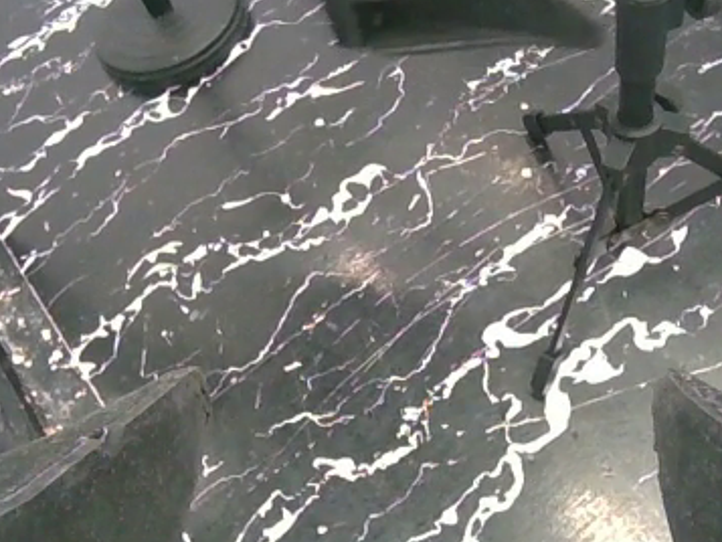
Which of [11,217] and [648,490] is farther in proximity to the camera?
[11,217]

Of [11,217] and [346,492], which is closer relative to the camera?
[346,492]

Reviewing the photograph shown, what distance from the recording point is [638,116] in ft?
1.02

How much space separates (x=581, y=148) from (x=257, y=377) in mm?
217

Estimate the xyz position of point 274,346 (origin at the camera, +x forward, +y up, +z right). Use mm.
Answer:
(424, -40, -45)

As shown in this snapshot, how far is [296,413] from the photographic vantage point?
40.1 centimetres

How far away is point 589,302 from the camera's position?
1.275ft

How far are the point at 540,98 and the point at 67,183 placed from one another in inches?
11.95

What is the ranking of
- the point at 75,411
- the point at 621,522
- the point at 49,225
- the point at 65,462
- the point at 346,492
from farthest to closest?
the point at 49,225 → the point at 75,411 → the point at 346,492 → the point at 621,522 → the point at 65,462

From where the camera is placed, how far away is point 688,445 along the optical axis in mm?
122

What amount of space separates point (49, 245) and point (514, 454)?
31.3 cm

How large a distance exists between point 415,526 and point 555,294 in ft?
0.44

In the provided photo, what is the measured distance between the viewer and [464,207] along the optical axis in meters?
0.44

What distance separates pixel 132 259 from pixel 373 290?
0.496 ft

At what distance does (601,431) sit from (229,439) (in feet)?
0.60

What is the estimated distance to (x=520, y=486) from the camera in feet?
1.16

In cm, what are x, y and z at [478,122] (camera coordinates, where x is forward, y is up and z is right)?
(46.6, 8.8, 7.0)

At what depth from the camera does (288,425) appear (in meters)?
0.40

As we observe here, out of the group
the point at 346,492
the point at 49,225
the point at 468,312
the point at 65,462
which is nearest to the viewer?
the point at 65,462

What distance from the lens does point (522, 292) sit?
0.40m

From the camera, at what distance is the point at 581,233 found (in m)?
0.41

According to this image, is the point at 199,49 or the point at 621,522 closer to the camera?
the point at 621,522

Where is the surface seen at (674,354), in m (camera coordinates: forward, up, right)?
(0.364, -0.040, 0.149)
